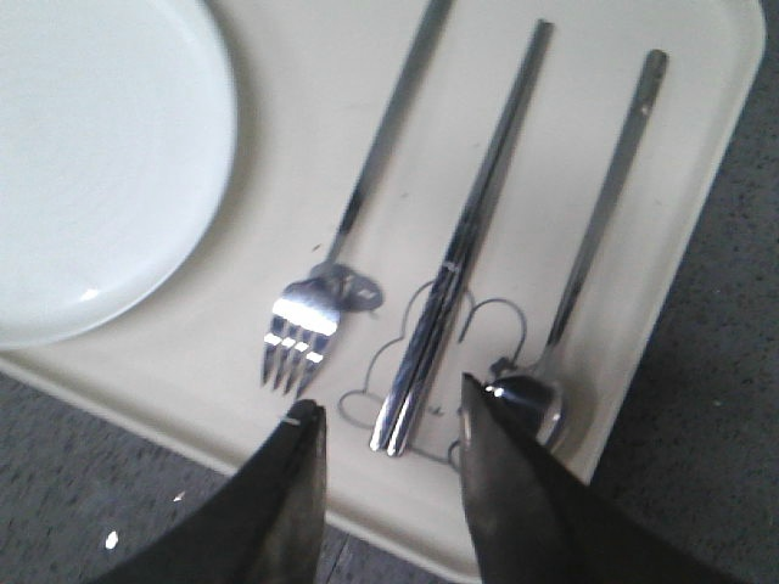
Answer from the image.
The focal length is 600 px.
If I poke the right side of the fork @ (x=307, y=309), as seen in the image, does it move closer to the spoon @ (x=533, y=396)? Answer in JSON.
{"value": "no"}
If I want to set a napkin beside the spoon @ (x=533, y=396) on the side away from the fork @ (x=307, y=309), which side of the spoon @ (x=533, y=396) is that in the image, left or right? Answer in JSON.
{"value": "right"}
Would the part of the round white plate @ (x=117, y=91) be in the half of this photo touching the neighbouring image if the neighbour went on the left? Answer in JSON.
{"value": "yes"}
